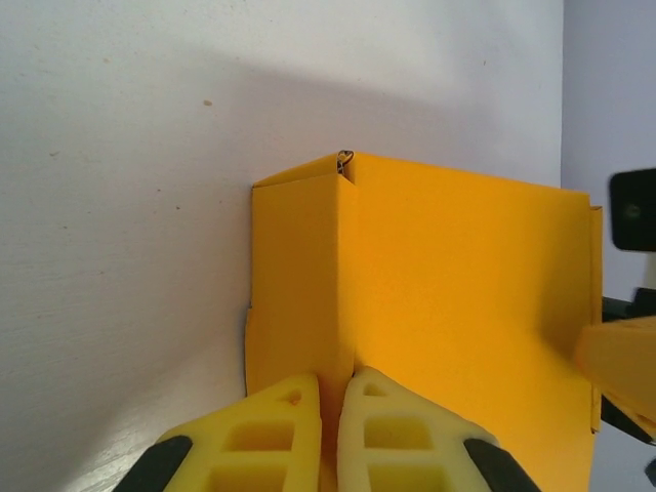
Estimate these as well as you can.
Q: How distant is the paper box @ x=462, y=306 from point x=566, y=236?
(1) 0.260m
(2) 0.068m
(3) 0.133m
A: (2) 0.068m
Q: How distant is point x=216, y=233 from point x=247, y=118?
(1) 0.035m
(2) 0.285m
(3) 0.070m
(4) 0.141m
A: (1) 0.035m
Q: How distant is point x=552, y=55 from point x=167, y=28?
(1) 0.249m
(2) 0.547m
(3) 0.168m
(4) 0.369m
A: (2) 0.547m
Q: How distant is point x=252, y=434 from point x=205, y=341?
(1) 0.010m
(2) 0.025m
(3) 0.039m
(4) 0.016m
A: (3) 0.039m
